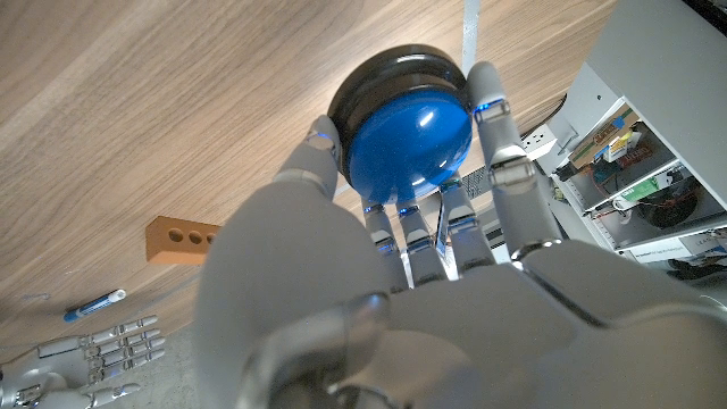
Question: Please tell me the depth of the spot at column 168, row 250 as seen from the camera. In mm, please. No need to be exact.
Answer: about 361 millimeters

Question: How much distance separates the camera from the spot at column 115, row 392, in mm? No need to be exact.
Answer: about 449 millimeters

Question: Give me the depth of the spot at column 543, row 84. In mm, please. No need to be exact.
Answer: about 460 millimeters

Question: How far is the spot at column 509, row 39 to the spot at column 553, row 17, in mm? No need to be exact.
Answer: about 62 millimeters

